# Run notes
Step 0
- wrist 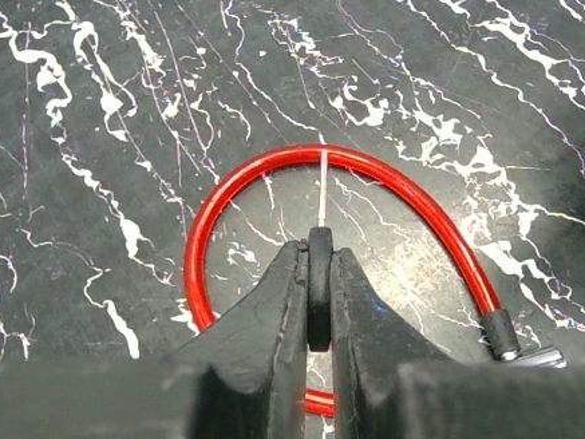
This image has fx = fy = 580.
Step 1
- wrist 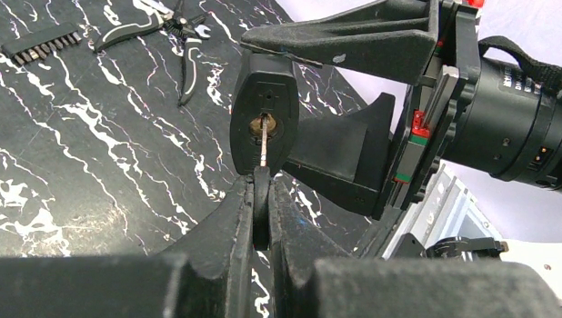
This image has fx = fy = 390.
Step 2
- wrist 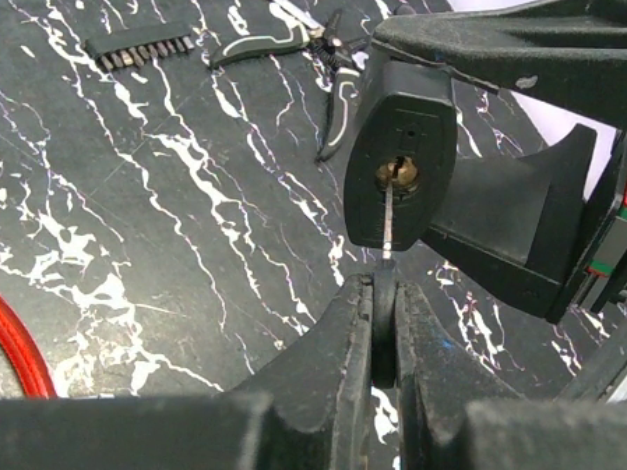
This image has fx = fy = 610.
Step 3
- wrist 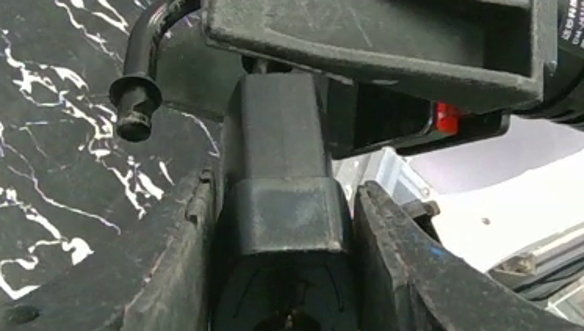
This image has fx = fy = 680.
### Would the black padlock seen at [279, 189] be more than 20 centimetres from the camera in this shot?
No.

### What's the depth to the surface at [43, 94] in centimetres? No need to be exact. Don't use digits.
Fifty-one centimetres.

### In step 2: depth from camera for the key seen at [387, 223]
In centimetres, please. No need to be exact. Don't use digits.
Seventeen centimetres.

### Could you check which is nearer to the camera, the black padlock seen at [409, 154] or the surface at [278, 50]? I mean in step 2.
The black padlock seen at [409, 154].

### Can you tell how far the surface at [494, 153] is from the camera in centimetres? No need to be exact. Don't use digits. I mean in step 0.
Forty centimetres.

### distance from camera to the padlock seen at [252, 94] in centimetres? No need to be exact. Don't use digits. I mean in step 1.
Sixteen centimetres.

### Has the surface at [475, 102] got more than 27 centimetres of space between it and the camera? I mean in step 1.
No.

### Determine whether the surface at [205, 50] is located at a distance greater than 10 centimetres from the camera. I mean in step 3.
Yes.

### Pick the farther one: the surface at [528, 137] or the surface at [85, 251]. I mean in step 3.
The surface at [528, 137].

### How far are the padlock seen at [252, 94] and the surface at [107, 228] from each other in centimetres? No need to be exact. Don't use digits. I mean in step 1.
Twenty-six centimetres.

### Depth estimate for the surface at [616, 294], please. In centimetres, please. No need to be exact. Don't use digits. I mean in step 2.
Nineteen centimetres.

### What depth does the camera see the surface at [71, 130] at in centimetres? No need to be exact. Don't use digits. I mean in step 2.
Forty centimetres.

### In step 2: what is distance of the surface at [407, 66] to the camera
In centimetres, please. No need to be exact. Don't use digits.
Sixteen centimetres.

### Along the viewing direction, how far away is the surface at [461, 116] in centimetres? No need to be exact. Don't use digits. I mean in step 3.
Twenty centimetres.

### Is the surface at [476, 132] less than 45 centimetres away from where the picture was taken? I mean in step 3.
Yes.

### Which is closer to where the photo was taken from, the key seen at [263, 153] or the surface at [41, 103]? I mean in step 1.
The key seen at [263, 153].

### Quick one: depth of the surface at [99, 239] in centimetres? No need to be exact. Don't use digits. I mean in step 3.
Forty-eight centimetres.

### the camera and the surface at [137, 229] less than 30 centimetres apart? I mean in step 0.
No.

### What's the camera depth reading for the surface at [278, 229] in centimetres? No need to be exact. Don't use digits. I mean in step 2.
Forty-four centimetres.

